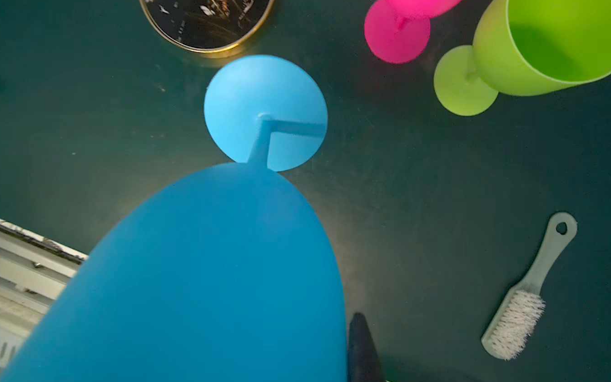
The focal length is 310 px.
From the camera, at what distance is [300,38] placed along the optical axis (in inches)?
13.49

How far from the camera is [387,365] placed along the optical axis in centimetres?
35.9

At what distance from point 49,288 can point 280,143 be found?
39.5cm

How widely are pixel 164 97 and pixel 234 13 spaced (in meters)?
0.12

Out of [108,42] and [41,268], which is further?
[41,268]

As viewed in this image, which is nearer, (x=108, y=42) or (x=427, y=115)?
(x=427, y=115)

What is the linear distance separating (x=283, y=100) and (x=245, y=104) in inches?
0.78

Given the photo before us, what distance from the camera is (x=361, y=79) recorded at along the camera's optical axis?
337 mm

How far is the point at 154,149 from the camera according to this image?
376mm

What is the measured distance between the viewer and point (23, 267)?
16.17 inches

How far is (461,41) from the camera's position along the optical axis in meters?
0.32

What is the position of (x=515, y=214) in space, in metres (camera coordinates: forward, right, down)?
(0.326, 0.238, 0.025)

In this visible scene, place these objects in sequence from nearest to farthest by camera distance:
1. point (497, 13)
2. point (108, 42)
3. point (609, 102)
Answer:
point (497, 13) → point (609, 102) → point (108, 42)

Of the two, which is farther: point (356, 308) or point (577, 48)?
point (356, 308)

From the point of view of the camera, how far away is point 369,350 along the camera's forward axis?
0.244ft

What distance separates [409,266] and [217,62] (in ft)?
1.02

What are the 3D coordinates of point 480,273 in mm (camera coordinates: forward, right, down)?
(337, 199, 87)

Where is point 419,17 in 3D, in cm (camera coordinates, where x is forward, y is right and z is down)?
(22.7, 9.3, -13.1)

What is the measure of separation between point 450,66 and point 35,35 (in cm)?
48.9

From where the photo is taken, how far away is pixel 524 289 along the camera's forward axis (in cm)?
32.6

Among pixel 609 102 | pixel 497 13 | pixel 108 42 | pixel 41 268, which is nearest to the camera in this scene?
pixel 497 13

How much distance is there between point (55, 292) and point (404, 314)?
0.41 meters

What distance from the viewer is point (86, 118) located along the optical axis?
384 mm
